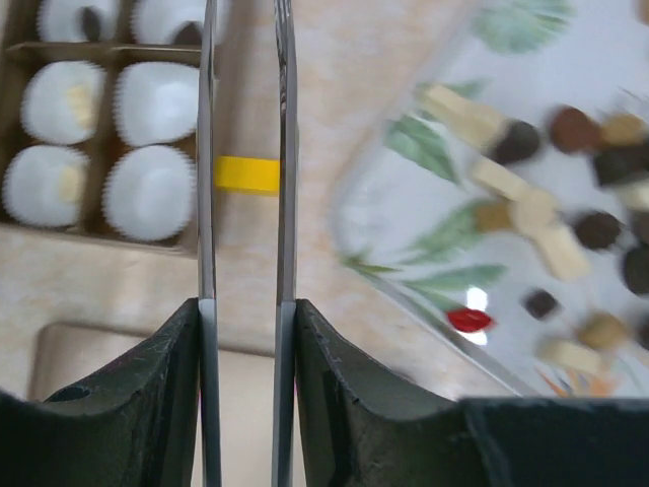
<question>Tell me whether the leaf-print tray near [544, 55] sits left of the fingers.</question>
<answer>No</answer>
<question>How far do I shift left or right to line up with the chocolate near [645, 263] (millimeters)?</question>
<answer>right 262</answer>
<question>What is the forward (approach-axis) distance from the jaw tips to the yellow block near [244, 175] (millimeters)?</question>
<answer>186</answer>
<question>Does the direction the gripper faces take it within 50 millimeters of the yellow block near [244, 175]?</question>
<answer>No</answer>
<question>Suppose you drive the end effector forward by 500 millimeters. Would you still come up short of the leaf-print tray?</question>
<answer>No</answer>
